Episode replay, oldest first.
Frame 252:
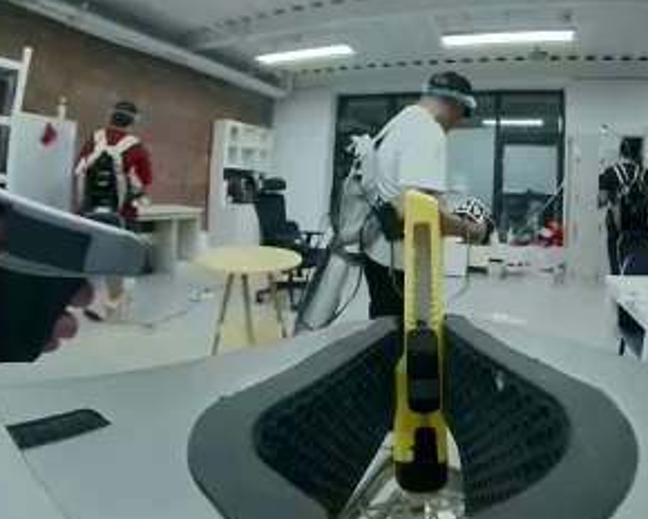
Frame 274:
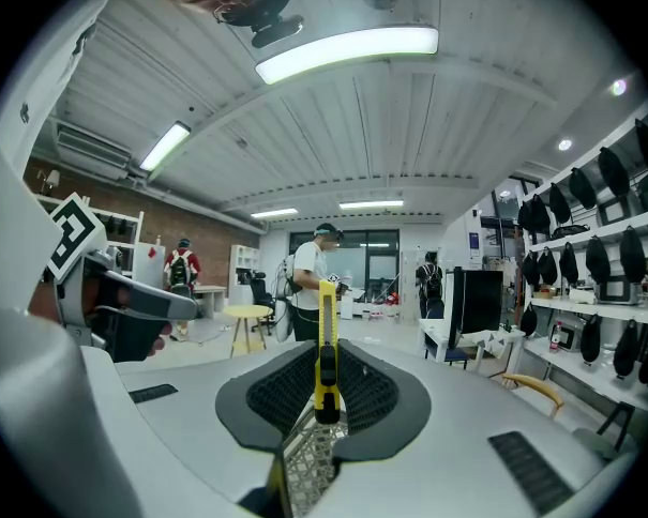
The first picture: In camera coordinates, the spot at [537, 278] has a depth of 3.57 metres.
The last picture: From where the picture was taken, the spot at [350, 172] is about 2.56 metres away.
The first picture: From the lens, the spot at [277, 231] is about 3.30 metres away.
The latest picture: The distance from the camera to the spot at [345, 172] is 2.58 metres.
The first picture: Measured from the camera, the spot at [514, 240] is 3.97 metres away.
